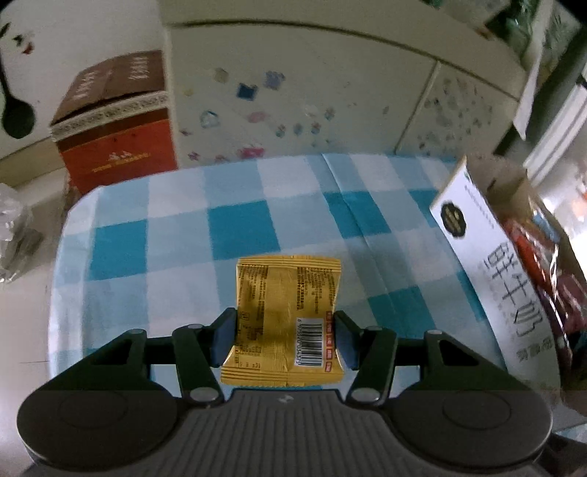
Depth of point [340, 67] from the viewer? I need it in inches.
The camera is 8 in from point [340, 67].
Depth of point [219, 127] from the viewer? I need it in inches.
The camera is 9 in from point [219, 127].
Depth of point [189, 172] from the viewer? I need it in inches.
The camera is 10 in from point [189, 172].
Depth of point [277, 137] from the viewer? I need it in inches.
The camera is 10 in from point [277, 137].
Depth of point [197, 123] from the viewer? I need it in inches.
The camera is 9 in from point [197, 123].
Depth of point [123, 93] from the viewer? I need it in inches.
The camera is 12 in from point [123, 93].
